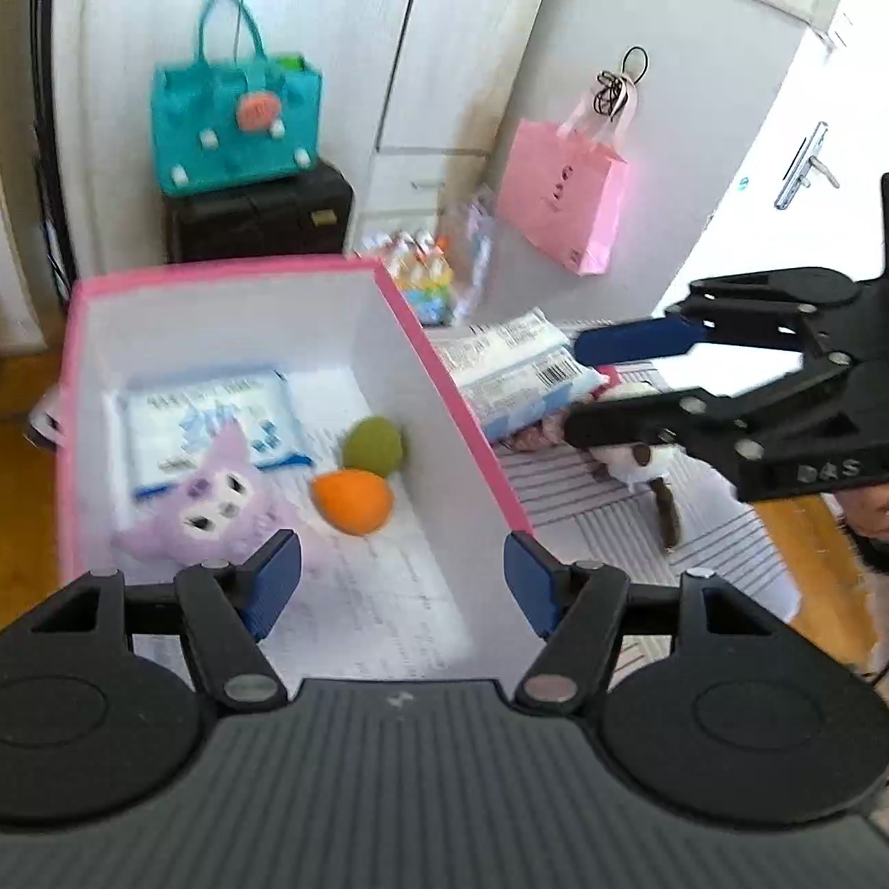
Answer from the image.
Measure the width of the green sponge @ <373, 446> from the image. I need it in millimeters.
42 millimeters
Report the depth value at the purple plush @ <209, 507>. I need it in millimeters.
273 millimeters
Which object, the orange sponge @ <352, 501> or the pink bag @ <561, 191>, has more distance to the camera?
the pink bag
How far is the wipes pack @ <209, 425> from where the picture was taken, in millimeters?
336 millimeters
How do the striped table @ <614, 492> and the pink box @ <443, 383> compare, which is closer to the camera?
the pink box
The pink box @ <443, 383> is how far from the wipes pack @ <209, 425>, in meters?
0.165 meters
